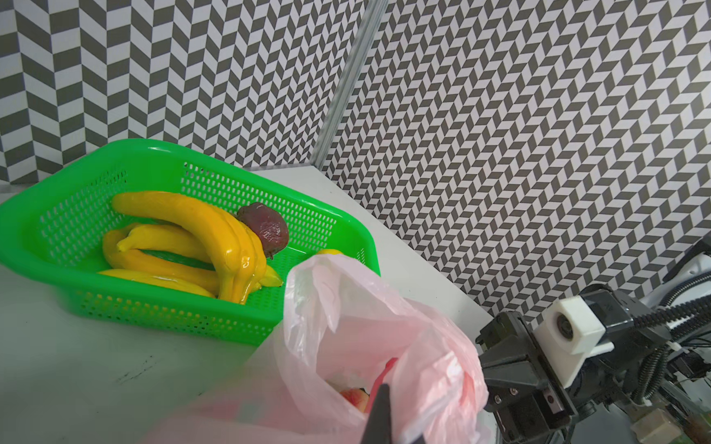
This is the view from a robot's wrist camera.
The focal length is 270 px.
1. please estimate depth for the point at (165, 179)
(in m) A rough figure will do.
0.44
2. what depth is the point at (193, 161) at
(in m) A rough figure will do.
0.45
3. Quick one: the point at (524, 5) nearer the lens than the point at (118, 435)?
nope
4. From where this photo was taken, how far away is the point at (291, 259) (m)? A rough figure will do.
0.50
5. What is the distance between the camera and the point at (565, 308) (m)? A rough figure will do.
0.19
6. Say the depth of the point at (535, 41). (in m) A rough figure will do.
0.58
